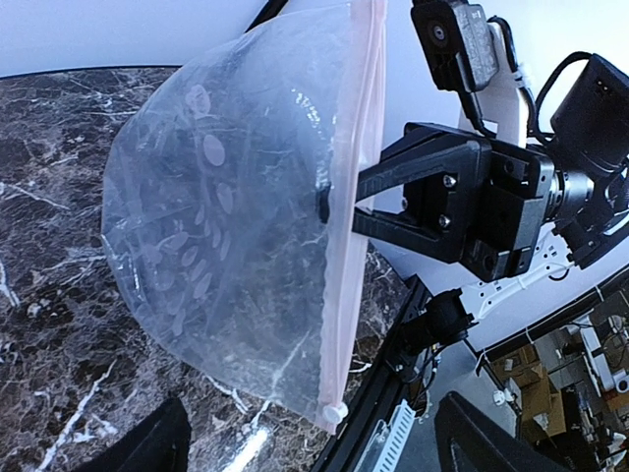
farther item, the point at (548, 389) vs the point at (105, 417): point at (548, 389)
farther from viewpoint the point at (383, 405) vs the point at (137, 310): point at (383, 405)
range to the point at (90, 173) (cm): 37.6
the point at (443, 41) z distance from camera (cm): 13.8
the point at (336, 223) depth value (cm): 14.7
